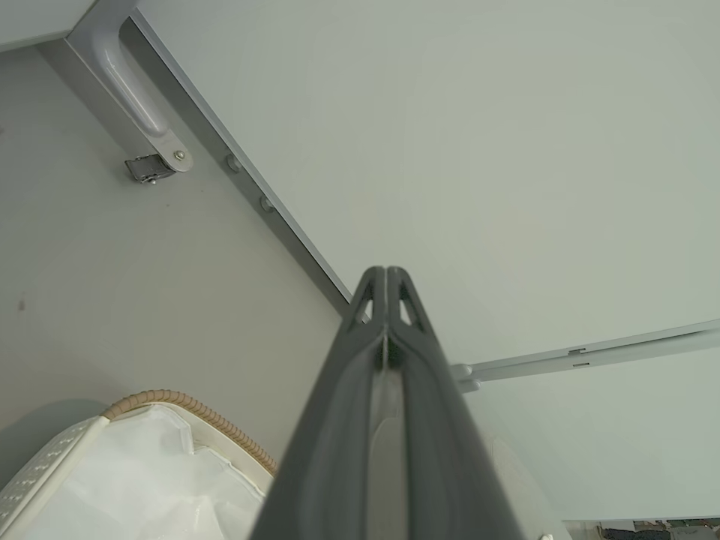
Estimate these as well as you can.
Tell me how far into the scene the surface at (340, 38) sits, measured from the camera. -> 18.9 inches
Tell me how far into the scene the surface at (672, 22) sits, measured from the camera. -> 15.1 inches
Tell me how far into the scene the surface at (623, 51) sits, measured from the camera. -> 16.4 inches
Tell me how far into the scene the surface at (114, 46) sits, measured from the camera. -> 17.0 inches
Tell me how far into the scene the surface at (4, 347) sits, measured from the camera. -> 14.5 inches
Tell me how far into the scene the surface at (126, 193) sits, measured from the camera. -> 20.5 inches
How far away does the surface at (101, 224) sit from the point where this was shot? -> 19.0 inches
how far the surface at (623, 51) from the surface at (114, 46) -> 24.7 inches
